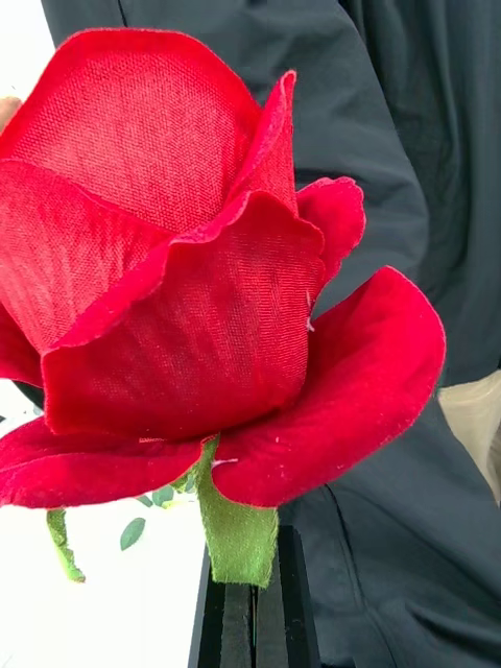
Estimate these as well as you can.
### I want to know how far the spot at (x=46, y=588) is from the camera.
0.486 metres

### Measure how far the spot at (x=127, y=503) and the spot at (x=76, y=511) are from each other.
0.083 metres

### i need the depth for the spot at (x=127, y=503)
0.563 metres

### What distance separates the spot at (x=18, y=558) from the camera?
0.535 metres

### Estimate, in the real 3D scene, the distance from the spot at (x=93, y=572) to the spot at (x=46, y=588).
0.056 metres

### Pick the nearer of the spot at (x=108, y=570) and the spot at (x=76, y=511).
the spot at (x=108, y=570)

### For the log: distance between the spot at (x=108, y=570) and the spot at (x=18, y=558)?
0.142 metres

